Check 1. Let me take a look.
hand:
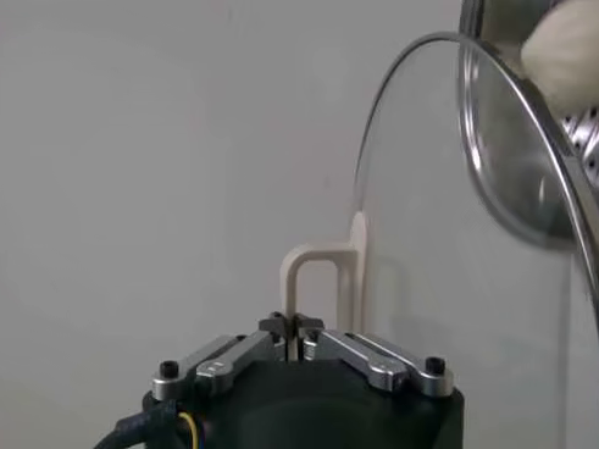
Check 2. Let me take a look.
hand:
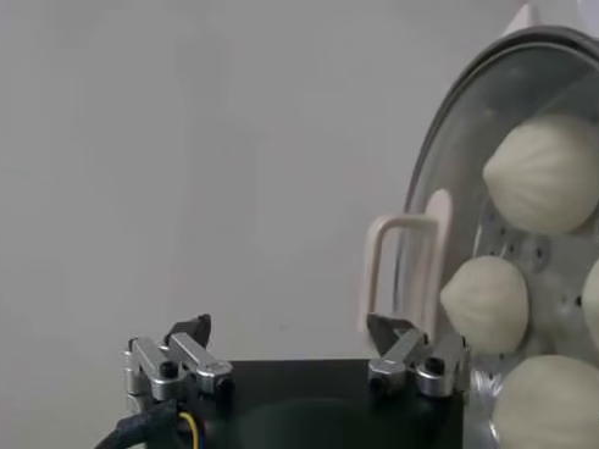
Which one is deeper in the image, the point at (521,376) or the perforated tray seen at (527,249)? the perforated tray seen at (527,249)
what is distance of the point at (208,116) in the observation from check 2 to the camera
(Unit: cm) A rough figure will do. 57cm
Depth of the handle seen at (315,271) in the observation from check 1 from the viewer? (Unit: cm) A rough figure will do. 55cm
